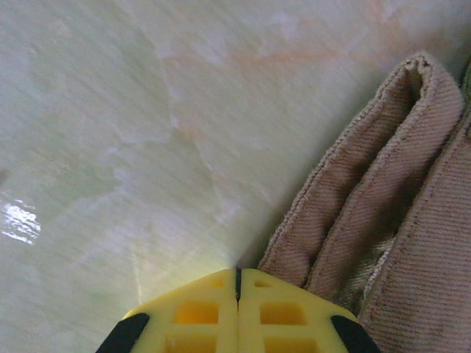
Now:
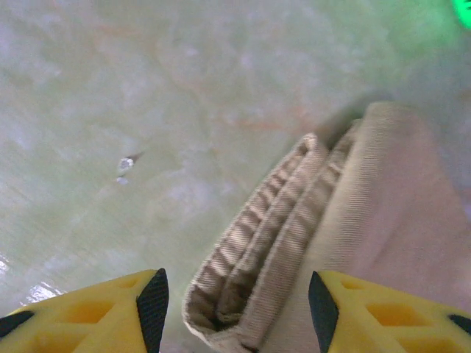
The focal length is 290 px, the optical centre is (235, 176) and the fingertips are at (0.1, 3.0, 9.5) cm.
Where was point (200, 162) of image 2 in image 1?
[157, 165]
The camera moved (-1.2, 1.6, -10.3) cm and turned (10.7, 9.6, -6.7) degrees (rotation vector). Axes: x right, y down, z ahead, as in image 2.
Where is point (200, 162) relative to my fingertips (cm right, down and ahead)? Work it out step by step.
Same point in image 1: (157, 165)
Lens distortion: small
With the camera's turn undone = (157, 165) rotated by (-10.7, -9.6, 6.7) degrees = (100, 208)
Parallax in x = 100 - 200 = -100 px
Pixels from centre = 100 - 235 = -135 px
Depth = (focal length · move right - pixels from centre · move ahead) / parallax = (290 · (-1.2) - (-135) · (-10.3)) / (-100) = (-348 - 1390.5) / (-100) = -1738.5 / (-100) = 17.4 cm
Right of the camera = (x - centre x) · depth / focal length = (200 - 235) · 17.4 / 290 = -2.1 cm
Down from the camera = (y - centre y) · depth / focal length = (162 - 176) · 17.4 / 290 = -0.8 cm
From the fingertips = (right, down, depth) - fingertips = (-2.1, -0.8, 17.4) - (0.1, 3.0, 9.5) = (-2.2, -3.8, 7.9) cm
Is that point where the fingertips would close? no
